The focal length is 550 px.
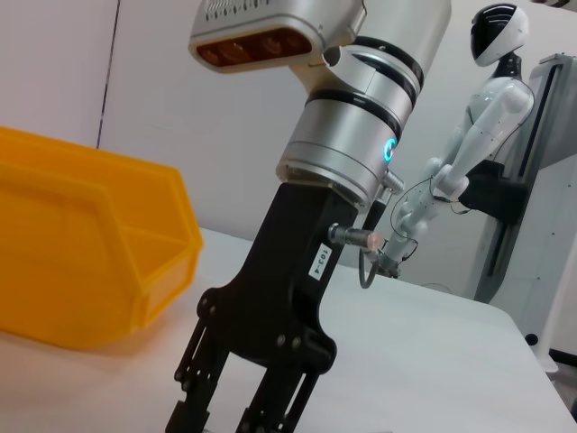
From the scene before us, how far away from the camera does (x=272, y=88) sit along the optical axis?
0.759 metres

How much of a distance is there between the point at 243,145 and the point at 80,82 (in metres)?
0.229

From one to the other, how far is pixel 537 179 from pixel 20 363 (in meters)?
1.796

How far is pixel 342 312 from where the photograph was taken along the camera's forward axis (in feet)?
1.854

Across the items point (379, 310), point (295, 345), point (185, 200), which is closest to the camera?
point (295, 345)

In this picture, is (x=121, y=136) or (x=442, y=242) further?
(x=442, y=242)

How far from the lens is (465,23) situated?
2228mm

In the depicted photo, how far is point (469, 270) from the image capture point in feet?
7.396

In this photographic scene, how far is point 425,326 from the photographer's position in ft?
1.911

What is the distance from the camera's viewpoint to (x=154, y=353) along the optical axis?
40.2cm

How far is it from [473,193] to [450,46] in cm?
72.9

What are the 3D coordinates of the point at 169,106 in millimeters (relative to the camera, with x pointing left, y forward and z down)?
(161, 783, -159)

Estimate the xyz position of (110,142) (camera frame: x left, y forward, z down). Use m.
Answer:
(0.250, 0.804, -0.110)

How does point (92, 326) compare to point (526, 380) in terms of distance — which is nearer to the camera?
point (92, 326)

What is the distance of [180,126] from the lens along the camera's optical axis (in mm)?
787

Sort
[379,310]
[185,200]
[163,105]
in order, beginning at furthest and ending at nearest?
[163,105]
[379,310]
[185,200]

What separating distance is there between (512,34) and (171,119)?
57.72 inches

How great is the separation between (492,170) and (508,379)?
4.851 ft

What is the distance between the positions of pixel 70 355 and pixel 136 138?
477 mm

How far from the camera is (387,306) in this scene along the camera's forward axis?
0.615 metres

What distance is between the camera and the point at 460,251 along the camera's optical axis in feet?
7.409

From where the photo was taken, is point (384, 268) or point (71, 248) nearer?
point (71, 248)

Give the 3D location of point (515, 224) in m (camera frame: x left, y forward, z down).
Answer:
(-0.788, 1.874, 0.018)
